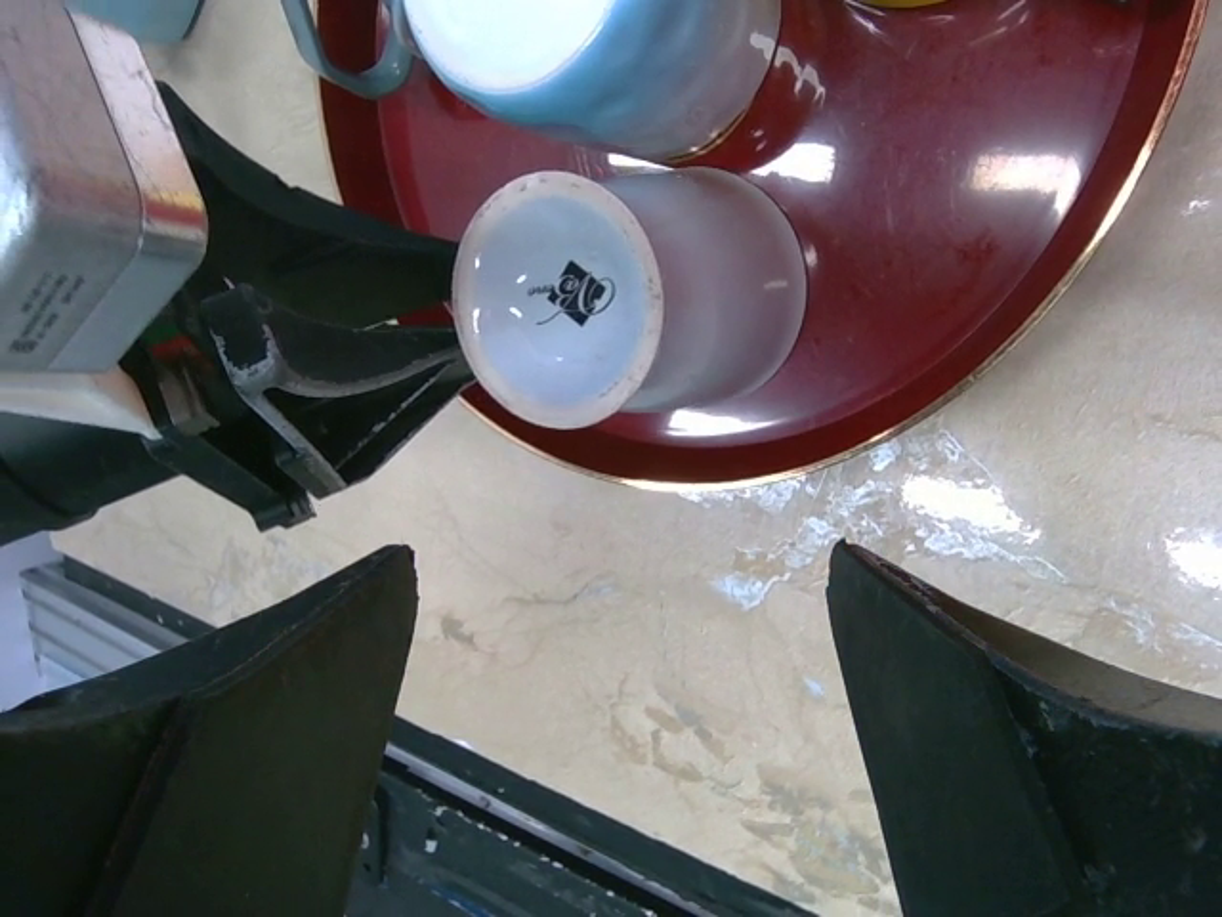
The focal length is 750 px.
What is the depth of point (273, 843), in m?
0.09
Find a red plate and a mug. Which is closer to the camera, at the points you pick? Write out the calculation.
Red plate: pixel (951, 148), depth ≈ 22.9 cm
Mug: pixel (646, 295), depth ≈ 18.3 cm
Depths: 18.3 < 22.9
Answer: mug
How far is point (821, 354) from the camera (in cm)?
26.2
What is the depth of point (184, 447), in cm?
16.3
